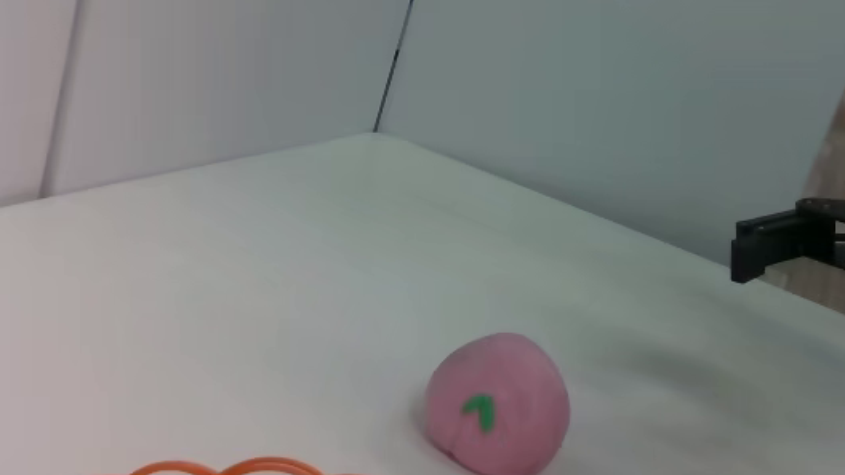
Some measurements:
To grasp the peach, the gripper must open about 6.5 centimeters.
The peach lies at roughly 40.9 centimeters from the camera.
